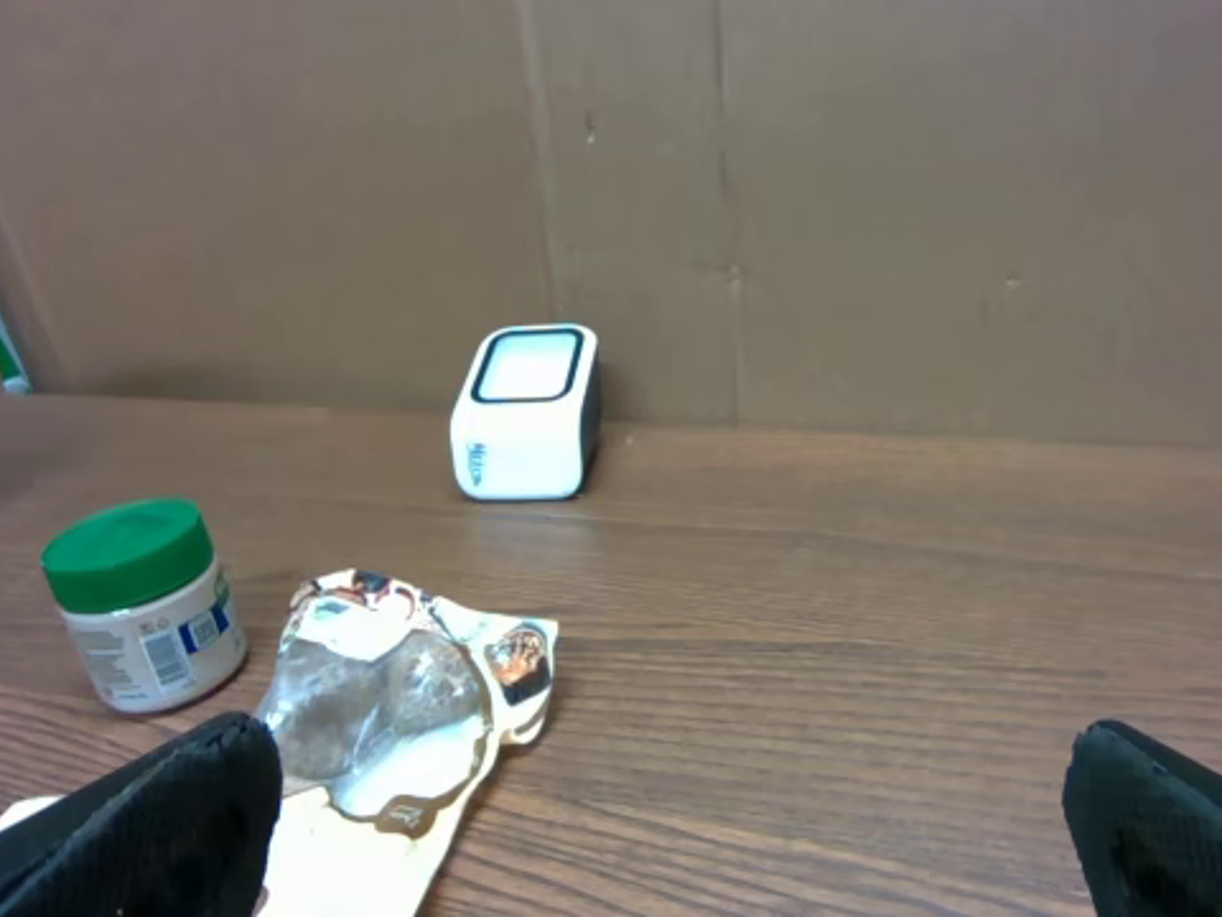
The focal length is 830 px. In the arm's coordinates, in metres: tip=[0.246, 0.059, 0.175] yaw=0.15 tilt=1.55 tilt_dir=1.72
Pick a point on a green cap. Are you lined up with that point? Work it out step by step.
Green cap: at (133, 551)
Spot straight below the gripper: below the picture
Offset right in the picture ≈ -0.258 m
Offset up in the picture ≈ 0.242 m
Picture right, in the arm's axes = (cos(yaw), sin(yaw)) = (cos(0.15), sin(0.15)) = (0.989, 0.149)
Picture up, in the arm's axes = (-sin(yaw), cos(yaw)) = (-0.149, 0.989)
Move = offset right × picture right + offset up × picture up = -0.258 × (0.989, 0.149) + 0.242 × (-0.149, 0.989) = (-0.291, 0.201) m
Goal = tip + move = (0.246, 0.059) + (-0.291, 0.201) = (-0.045, 0.260) m
Length of the move = √((-0.291)² + 0.201²) = 0.354 m
Lined up (within 0.02 m)? 0.354 ≥ 0.02, so no
